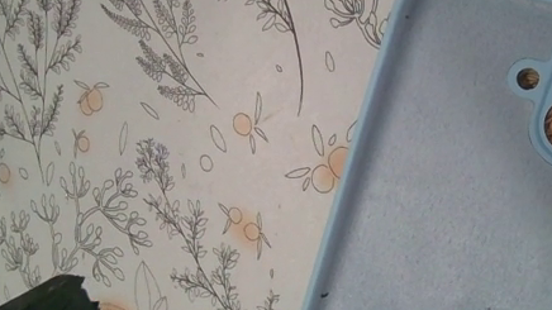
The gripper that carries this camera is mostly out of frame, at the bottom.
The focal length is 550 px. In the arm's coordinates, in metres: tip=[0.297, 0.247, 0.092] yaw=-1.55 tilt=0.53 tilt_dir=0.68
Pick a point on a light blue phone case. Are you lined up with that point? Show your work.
Light blue phone case: at (465, 244)
Where the gripper would land: (449, 208)
Error right in the image ≈ 0.005 m
Error up in the image ≈ -0.011 m
Image right, in the arm's axes = (cos(yaw), sin(yaw)) = (cos(-1.55), sin(-1.55)) = (0.021, -1.000)
Image up, in the arm's axes = (-sin(yaw), cos(yaw)) = (1.000, 0.021)
Move = error right · image right + error up · image up = 0.005 · (0.021, -1.000) + (-0.011) · (1.000, 0.021) = (-0.011, -0.005) m
Target = tip + move = (0.297, 0.247) + (-0.011, -0.005) = (0.286, 0.242) m
Distance to move = √((-0.011)² + (-0.005)²) = 0.012 m
Lined up (within 0.02 m)? 0.012 < 0.02, so yes
